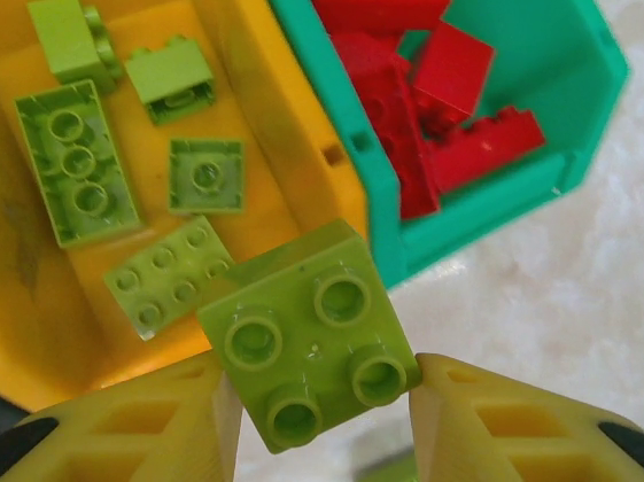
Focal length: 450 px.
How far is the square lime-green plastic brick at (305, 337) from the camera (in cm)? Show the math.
Real span ~ 3.2 cm
Opposite edges: (227, 375), (388, 298)
Span in the image = sqrt((388 - 227)**2 + (375 - 298)**2) = 178 px
Depth = focal length * real span / span in the image = 450 * 3.2 / 178 = 8.1 cm
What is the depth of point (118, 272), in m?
0.180
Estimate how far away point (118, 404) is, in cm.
7.0
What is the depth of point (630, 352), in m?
0.249
